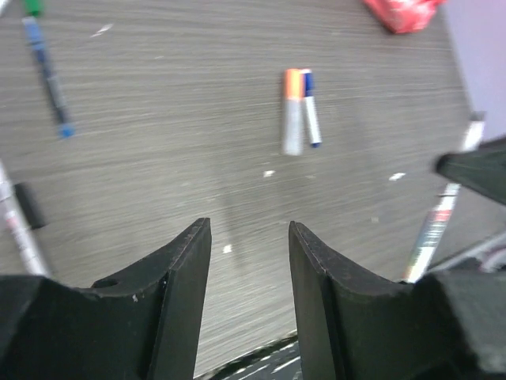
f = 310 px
Ignoring sideways offset, the blue-ended pen at <34, 35> is ahead of the fingertips along the gripper's axis by 0.22 metres.
The distance from the fingertips to the orange-ended pen at <294, 79> is 0.31 metres.
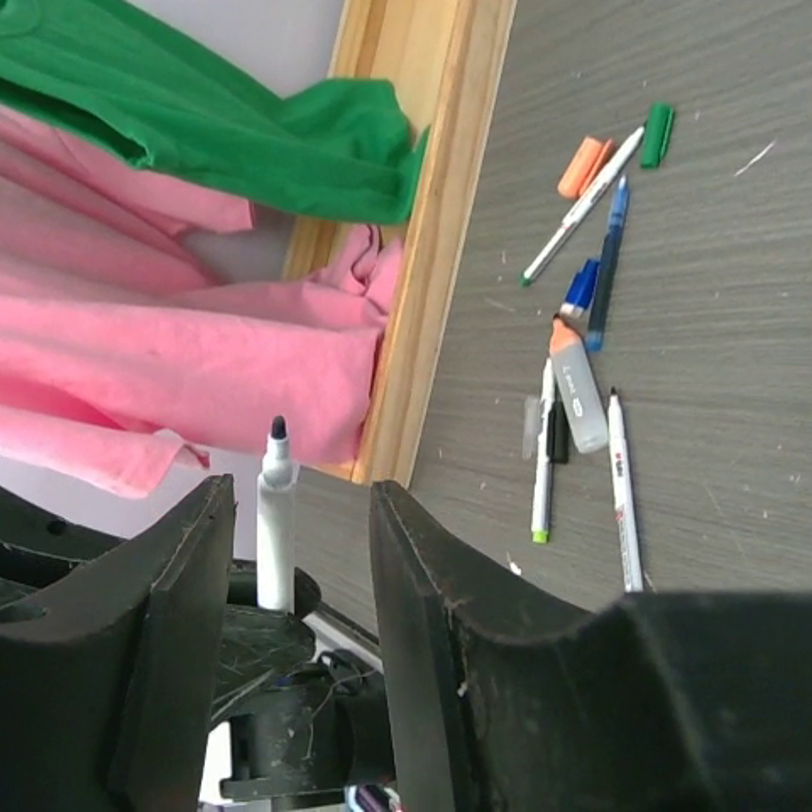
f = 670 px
Ignoring sideways offset, the orange-tipped grey marker at <574, 371> is ahead of the fingertips along the gripper's axis by 0.22 metres.
The distance from the fingertips to the white pen at <626, 151> is 0.41 metres.
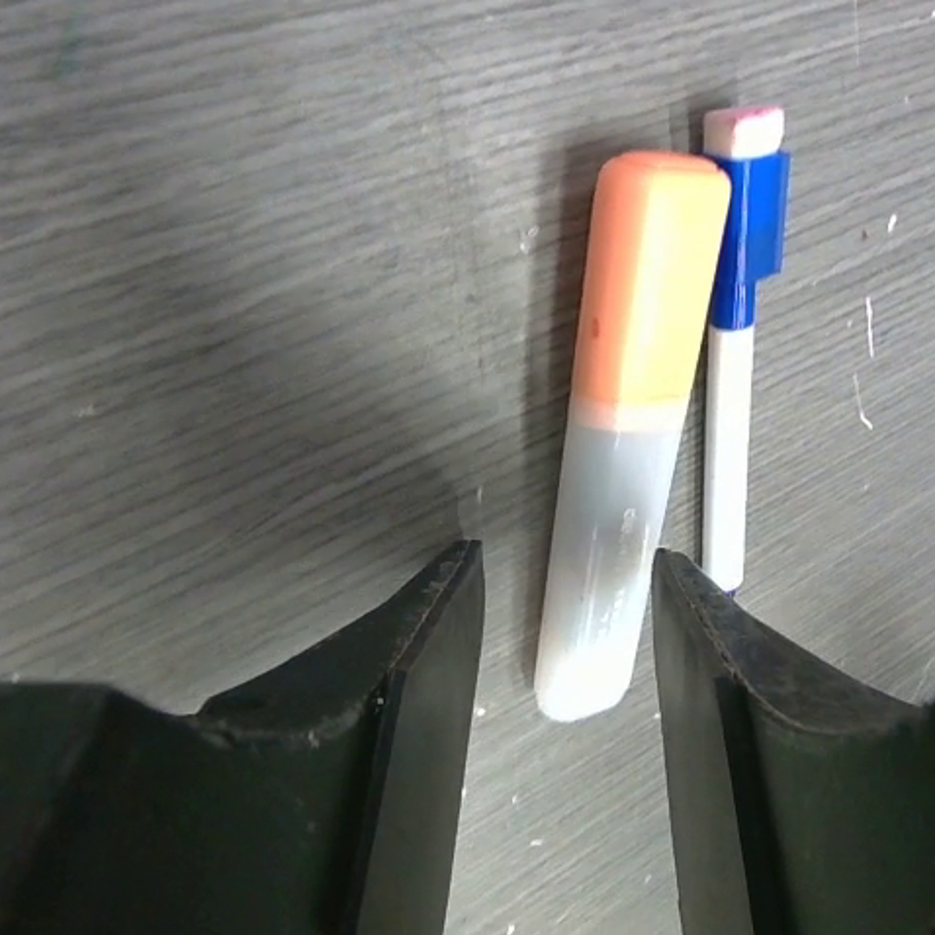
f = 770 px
Ignoring sideways offset, the orange-ended pen at <660, 204> is ahead of the fingertips along the gripper's axis by 0.03 metres.
The distance from the fingertips to the blue-ended pen at <742, 135> is 0.08 metres.
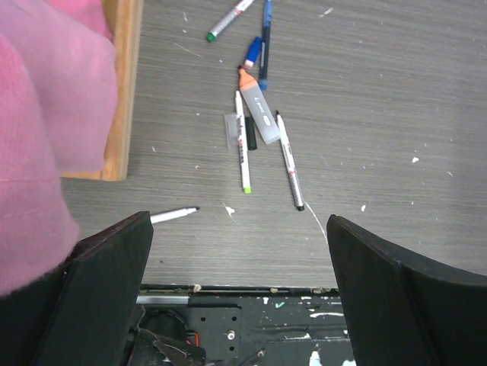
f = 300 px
Ignoring sideways offset, the blue cap at <254, 49> is ahead of the fingertips along the gripper's axis by 0.28 metres.
The distance from the fingertips to the white pen at <284, 140> is 0.25 metres.
